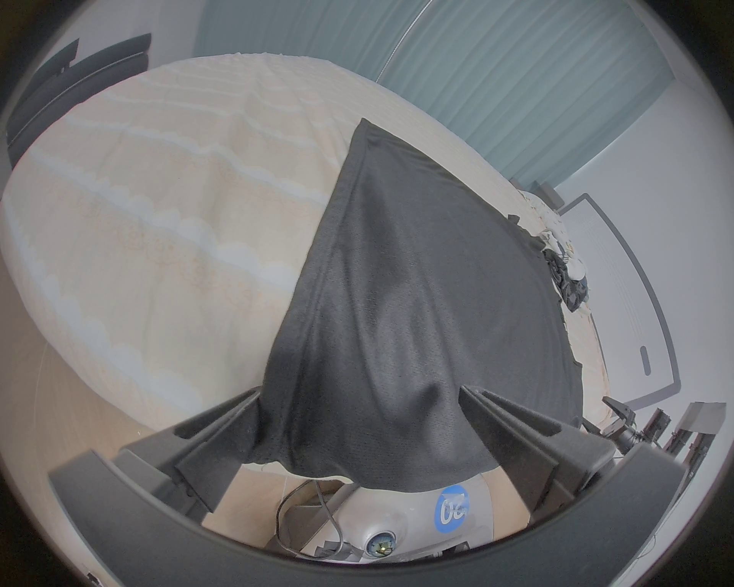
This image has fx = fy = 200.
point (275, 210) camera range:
4.9 inches
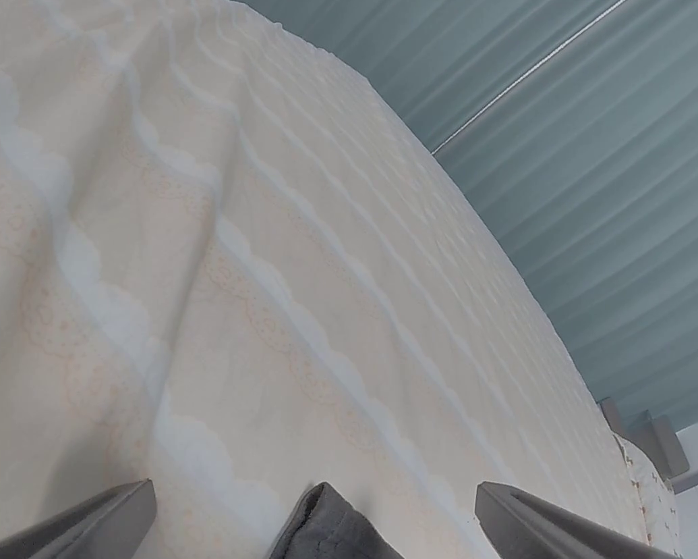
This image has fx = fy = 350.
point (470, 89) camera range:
44.6 inches
